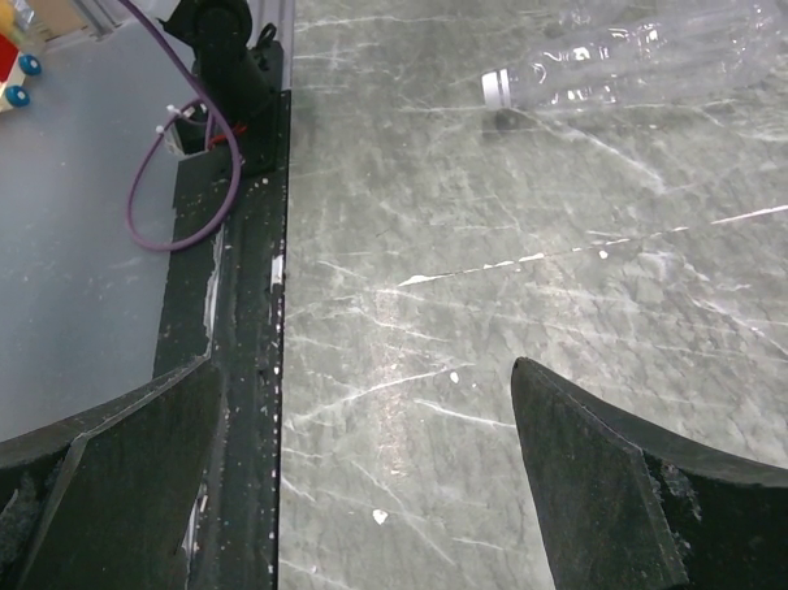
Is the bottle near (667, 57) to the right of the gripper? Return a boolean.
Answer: true
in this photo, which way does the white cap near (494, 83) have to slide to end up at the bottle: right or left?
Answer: right
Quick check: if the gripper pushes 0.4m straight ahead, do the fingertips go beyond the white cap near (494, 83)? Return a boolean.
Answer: true
